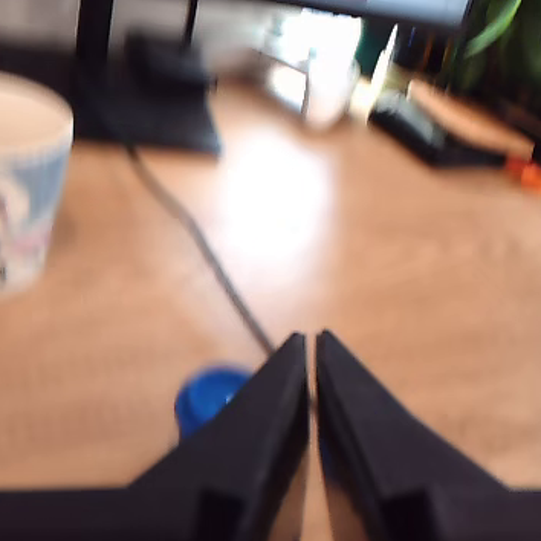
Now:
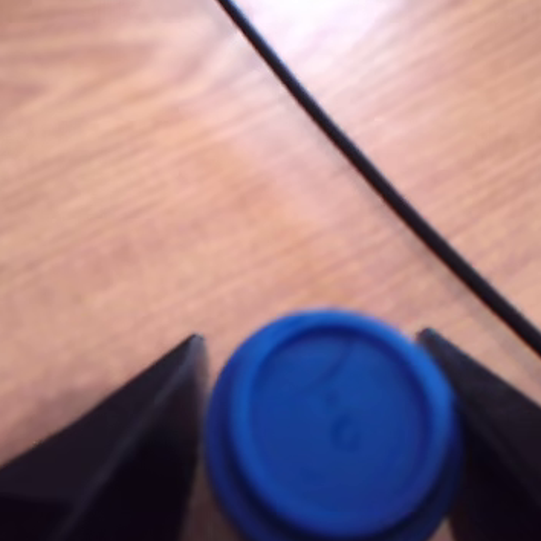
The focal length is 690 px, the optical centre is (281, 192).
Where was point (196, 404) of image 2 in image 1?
on the gripper
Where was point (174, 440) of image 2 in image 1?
on the gripper
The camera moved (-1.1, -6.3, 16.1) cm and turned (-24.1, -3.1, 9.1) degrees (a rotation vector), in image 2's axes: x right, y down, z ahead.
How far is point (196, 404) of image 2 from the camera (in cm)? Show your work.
In image 1: it moves with the camera, so can't triangulate
Estimated depth ≈ 11.9 cm
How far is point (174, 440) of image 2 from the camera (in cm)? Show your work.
In image 1: it moves with the camera, so can't triangulate
Estimated depth ≈ 10.9 cm
